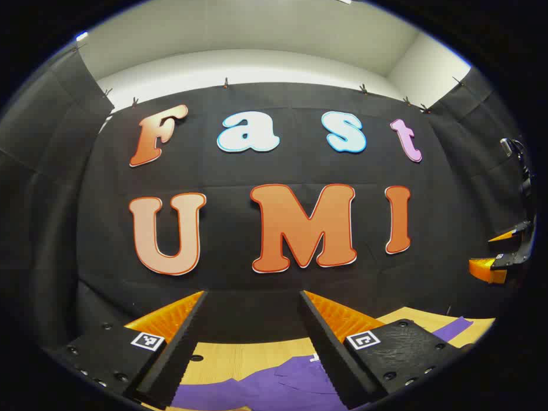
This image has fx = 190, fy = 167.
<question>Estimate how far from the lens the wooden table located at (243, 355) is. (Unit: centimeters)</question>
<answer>48.4 centimeters</answer>
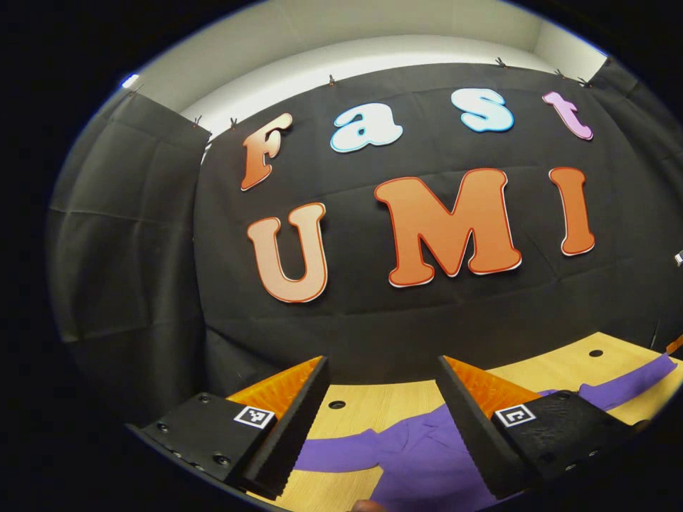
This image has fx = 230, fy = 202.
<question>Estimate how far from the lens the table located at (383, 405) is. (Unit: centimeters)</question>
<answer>53.7 centimeters</answer>
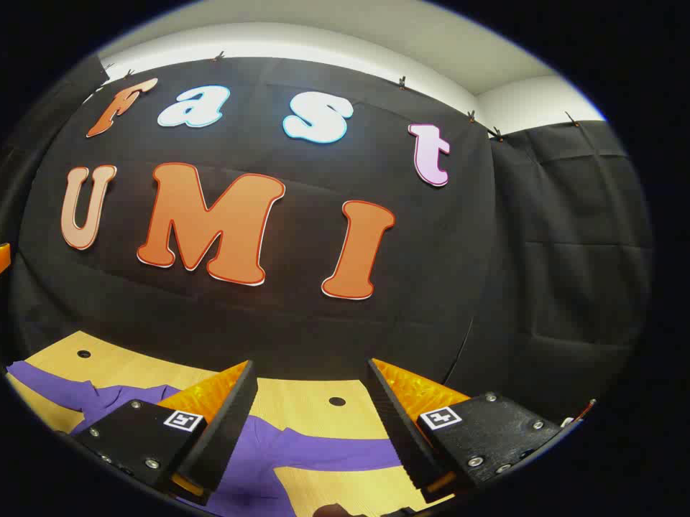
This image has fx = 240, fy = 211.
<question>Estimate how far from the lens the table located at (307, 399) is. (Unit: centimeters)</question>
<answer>58.4 centimeters</answer>
